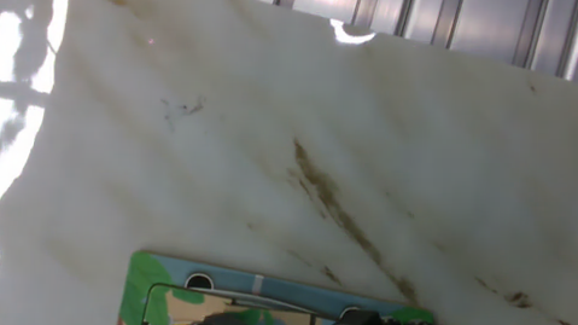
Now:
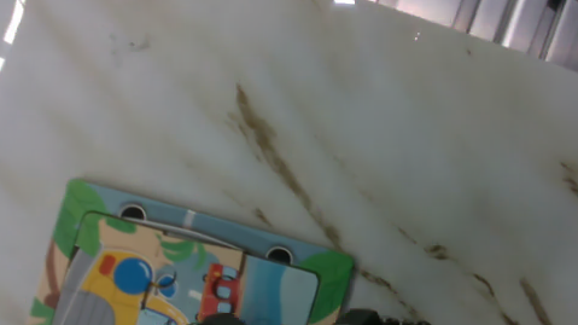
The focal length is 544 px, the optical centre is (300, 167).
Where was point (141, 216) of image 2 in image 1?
[208, 285]
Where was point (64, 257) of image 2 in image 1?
out of view
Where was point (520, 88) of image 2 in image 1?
out of view
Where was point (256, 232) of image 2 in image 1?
[327, 293]
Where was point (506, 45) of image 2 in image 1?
[570, 78]
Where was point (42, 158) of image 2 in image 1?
[101, 232]
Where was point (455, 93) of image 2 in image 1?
[522, 132]
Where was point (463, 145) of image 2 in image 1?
[536, 185]
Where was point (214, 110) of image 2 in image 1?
[273, 169]
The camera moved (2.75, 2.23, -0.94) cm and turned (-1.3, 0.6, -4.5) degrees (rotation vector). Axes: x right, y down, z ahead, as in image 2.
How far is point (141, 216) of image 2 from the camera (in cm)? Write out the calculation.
Same point in image 1: (208, 285)
Lens distortion: small
Corrected for the turn = (208, 285) rotated by (1.3, -0.6, 4.5) degrees = (194, 265)
Shift in x = 194 − 141 = 53 px
Pixels from centre = 194 − 300 = -106 px
Depth = (focal length × move right − pixels from centre × move ahead) ÷ shift = (544 × 2.75 − (-106) × (-0.94)) ÷ 53 = (1496 − 99.64) ÷ 53 = 1396.36 ÷ 53 = 26.3 cm
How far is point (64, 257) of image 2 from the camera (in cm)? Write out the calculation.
Same point in image 1: out of view, so can't triangulate
Estimated depth ≈ 27.2 cm
